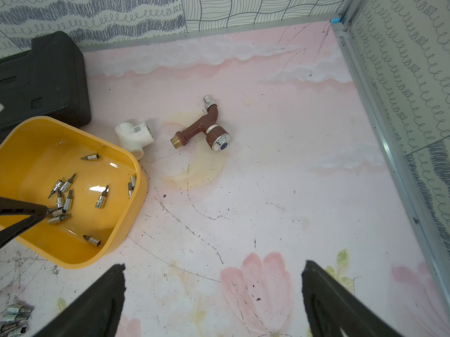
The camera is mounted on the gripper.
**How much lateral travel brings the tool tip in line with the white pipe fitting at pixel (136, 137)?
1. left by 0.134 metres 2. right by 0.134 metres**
1

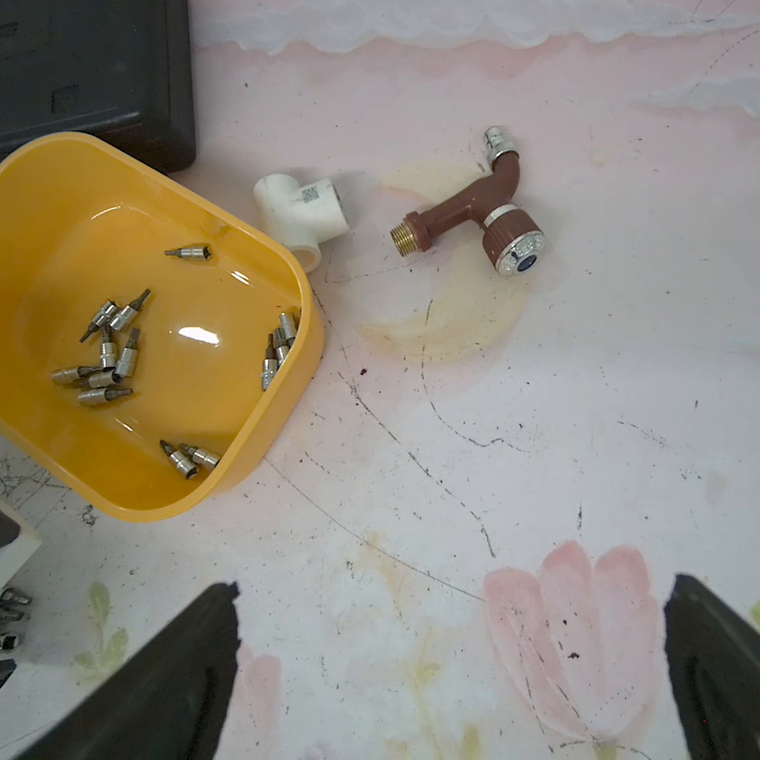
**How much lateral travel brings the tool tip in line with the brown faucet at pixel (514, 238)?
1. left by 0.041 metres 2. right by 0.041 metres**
2

